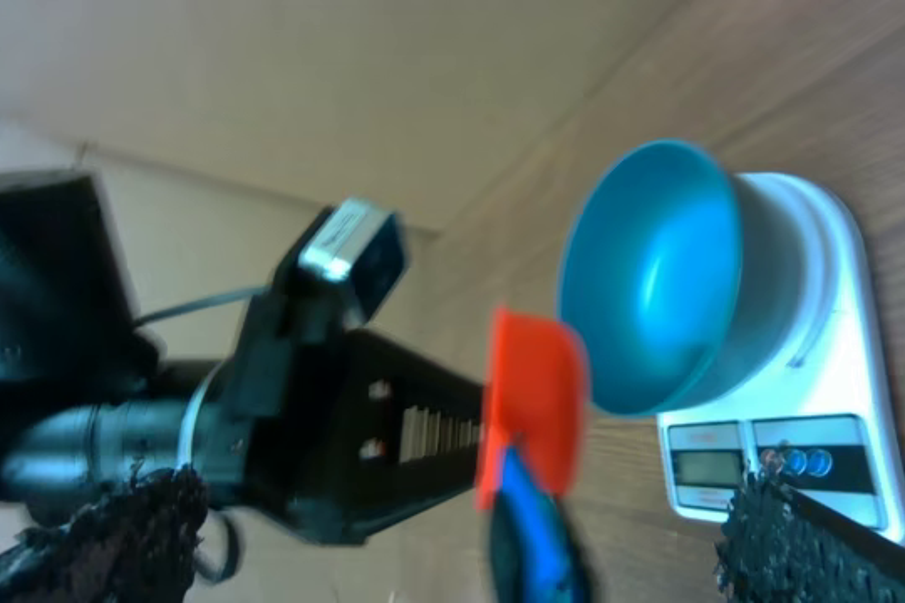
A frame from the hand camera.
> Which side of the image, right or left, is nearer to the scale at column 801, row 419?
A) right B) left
A) right
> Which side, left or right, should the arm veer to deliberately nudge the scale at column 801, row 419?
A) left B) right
B) right
